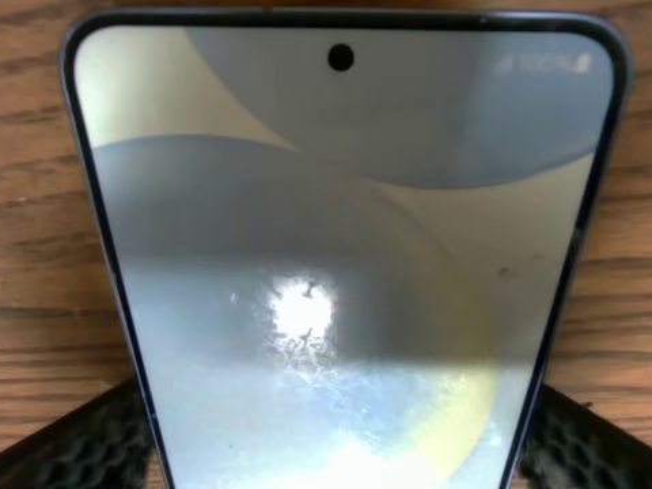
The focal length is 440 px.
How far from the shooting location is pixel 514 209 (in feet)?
0.213

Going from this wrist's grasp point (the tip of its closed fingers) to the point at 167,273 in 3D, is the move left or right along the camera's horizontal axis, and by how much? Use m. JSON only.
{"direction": "left", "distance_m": 0.028}

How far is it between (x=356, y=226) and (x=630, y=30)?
4.9 centimetres

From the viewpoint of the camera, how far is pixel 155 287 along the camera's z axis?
74mm

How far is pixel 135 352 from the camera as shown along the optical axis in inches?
3.19

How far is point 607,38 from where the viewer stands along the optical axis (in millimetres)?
61

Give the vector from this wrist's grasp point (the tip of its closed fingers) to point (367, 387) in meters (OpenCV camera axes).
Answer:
(0.006, -0.007, -0.014)

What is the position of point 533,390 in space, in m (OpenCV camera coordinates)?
(0.039, 0.027, 0.081)

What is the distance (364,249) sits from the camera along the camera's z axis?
69 millimetres

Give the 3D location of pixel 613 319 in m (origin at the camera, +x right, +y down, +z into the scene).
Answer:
(0.056, 0.015, 0.084)

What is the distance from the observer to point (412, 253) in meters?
0.069

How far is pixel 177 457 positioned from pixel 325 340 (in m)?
0.045

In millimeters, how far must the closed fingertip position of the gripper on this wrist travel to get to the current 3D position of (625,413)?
65

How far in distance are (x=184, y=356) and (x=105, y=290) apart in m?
0.020

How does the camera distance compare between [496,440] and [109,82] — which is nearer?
[109,82]

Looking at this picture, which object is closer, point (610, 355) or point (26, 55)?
point (26, 55)

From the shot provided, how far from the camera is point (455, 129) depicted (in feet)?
0.197

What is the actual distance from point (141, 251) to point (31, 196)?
0.024m

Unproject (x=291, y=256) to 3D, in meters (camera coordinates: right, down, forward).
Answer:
(-0.005, 0.002, 0.070)

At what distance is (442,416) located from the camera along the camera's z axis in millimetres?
84

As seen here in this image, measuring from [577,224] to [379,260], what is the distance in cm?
3.1

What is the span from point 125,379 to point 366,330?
2.16 inches

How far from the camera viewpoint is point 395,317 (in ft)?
0.244

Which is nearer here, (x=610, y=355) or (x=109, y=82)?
(x=109, y=82)
